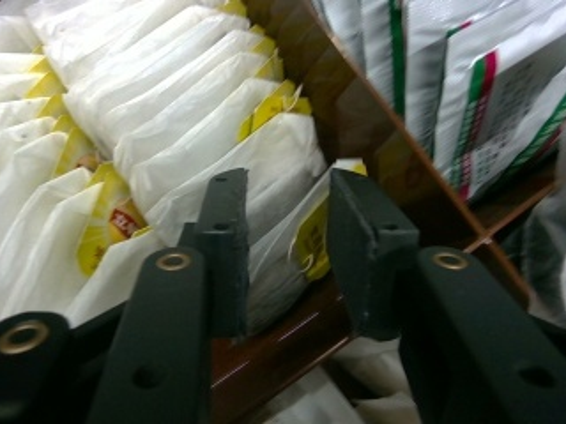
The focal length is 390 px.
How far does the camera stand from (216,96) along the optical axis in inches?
4.20

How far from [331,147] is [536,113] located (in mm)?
53

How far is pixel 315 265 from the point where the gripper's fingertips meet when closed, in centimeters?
1.5

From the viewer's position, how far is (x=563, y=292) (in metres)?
0.083

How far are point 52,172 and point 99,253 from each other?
0.085ft

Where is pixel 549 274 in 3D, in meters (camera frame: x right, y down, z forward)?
(0.057, 0.013, 0.085)

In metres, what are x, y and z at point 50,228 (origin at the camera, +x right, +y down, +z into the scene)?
(-0.060, 0.004, 0.095)

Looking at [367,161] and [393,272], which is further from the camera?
[367,161]

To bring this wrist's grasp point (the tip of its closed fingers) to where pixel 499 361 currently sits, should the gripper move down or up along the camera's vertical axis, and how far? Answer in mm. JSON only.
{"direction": "down", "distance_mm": 17}

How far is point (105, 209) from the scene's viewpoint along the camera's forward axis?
10.3 centimetres

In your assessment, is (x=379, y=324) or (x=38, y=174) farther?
(x=38, y=174)

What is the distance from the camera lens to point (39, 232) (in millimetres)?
95

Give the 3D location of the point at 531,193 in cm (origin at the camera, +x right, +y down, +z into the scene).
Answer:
(6.1, -0.5, 9.7)

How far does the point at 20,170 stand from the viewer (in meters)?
0.095

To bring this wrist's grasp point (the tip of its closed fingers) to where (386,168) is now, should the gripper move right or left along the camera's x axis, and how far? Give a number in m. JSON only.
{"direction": "right", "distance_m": 0.024}

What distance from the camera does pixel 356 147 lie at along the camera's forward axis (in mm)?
113

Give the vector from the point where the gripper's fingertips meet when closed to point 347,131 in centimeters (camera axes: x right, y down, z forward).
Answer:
(1.5, -2.5, 0.1)

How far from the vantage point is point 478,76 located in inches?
3.98

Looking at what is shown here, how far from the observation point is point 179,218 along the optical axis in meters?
0.101

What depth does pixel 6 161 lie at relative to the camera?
0.095 meters

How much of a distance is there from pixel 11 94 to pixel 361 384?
0.397ft

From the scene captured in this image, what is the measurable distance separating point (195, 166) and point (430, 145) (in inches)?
2.68

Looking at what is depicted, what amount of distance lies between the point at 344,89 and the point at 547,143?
5.4 cm

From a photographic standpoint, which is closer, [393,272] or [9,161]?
[393,272]
